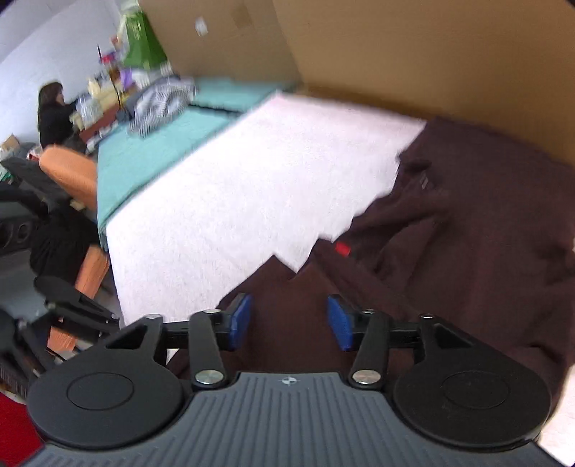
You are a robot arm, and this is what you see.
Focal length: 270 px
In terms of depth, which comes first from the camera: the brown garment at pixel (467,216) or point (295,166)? The brown garment at pixel (467,216)
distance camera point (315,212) Roughly 256 mm
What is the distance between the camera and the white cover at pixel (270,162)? Roughly 340 mm
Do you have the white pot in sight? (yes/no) No
